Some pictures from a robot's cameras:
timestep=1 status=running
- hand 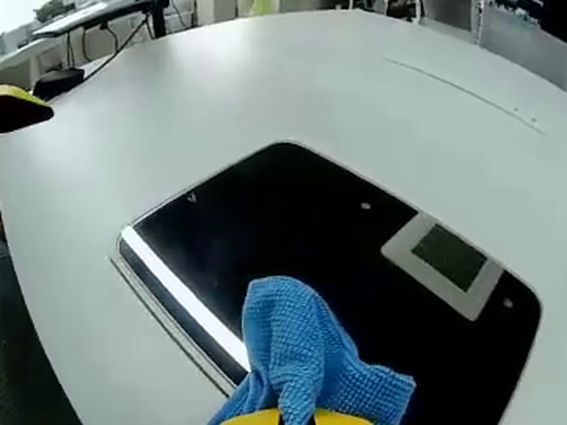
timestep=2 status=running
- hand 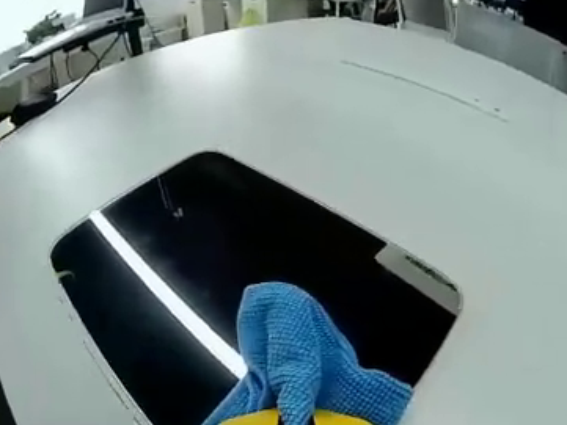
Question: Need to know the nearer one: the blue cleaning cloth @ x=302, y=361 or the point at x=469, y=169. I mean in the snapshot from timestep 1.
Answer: the blue cleaning cloth @ x=302, y=361

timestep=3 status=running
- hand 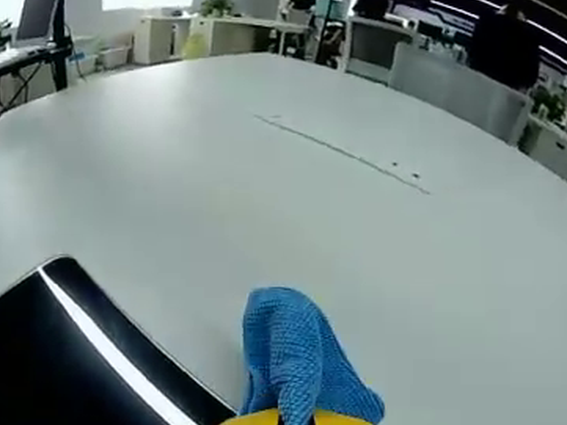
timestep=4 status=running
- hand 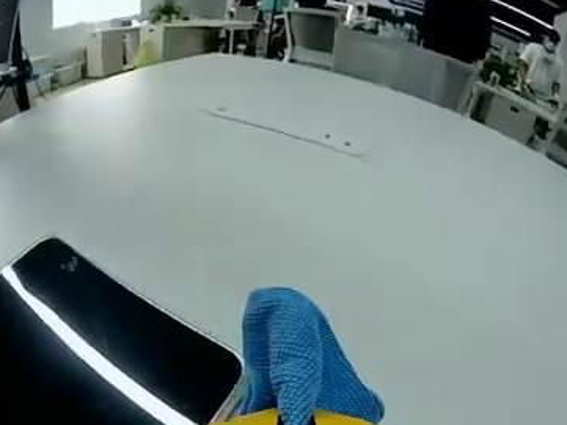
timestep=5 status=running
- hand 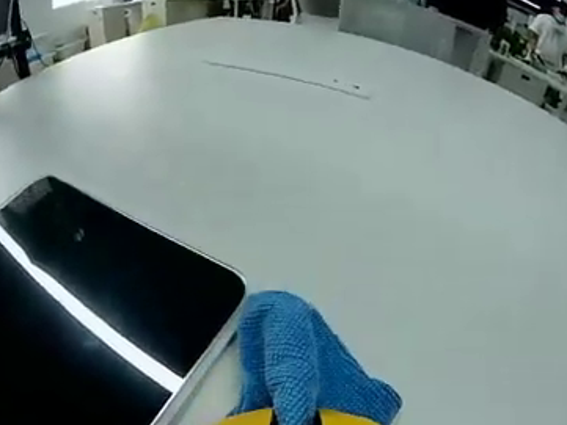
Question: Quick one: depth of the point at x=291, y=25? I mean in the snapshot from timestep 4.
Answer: 190.1cm

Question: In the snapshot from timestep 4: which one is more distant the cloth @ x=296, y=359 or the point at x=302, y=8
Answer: the point at x=302, y=8

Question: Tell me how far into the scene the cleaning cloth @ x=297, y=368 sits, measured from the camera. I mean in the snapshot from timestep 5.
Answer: 10.4cm

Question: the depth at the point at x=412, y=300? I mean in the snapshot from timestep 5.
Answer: 17.7cm

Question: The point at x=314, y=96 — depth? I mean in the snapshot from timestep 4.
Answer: 71.2cm

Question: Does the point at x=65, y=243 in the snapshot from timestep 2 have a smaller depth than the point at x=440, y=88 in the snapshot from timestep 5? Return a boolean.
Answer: true

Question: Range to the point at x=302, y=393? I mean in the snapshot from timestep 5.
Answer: 9.5cm

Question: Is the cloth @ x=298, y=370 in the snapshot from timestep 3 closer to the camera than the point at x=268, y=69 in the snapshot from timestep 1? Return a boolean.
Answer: true

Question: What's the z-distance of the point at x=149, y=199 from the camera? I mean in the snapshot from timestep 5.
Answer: 22.7cm

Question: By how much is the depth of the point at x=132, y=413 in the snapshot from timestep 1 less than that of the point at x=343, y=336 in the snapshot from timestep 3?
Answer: 8.5cm

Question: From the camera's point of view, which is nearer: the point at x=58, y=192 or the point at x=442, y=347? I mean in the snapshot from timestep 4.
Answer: the point at x=442, y=347

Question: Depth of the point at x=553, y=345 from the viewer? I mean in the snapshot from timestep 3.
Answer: 21.4cm

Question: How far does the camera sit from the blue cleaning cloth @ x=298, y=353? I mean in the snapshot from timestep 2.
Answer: 10.9cm

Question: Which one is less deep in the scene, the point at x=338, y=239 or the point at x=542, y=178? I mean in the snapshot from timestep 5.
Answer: the point at x=338, y=239

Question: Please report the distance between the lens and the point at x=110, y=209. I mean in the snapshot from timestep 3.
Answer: 27.3cm

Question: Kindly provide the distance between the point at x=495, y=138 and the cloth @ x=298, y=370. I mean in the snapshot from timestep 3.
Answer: 93.9cm

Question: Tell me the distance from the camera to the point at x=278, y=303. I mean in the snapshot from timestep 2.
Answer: 12.8cm

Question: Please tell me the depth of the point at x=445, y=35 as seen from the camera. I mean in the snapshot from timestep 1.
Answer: 87.2cm

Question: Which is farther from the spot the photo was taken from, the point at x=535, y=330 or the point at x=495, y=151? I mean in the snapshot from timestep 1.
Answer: the point at x=495, y=151

